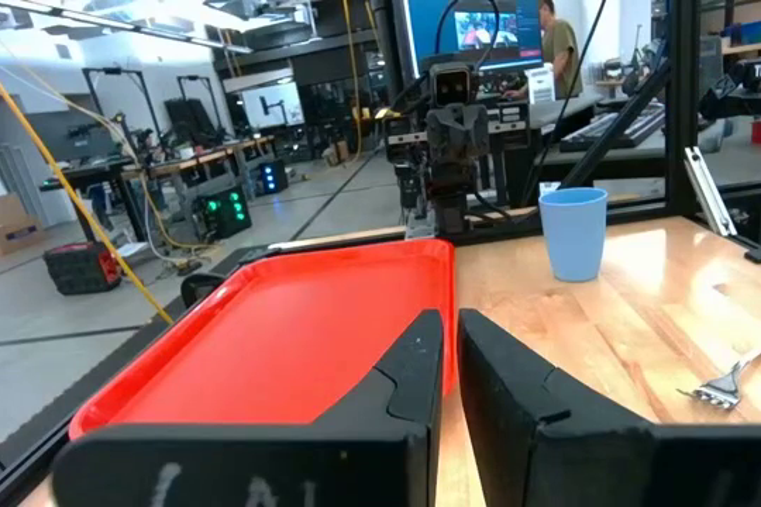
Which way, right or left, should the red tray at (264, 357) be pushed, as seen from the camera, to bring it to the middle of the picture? right
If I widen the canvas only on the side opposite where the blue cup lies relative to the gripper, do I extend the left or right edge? left
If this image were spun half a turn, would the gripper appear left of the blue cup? no
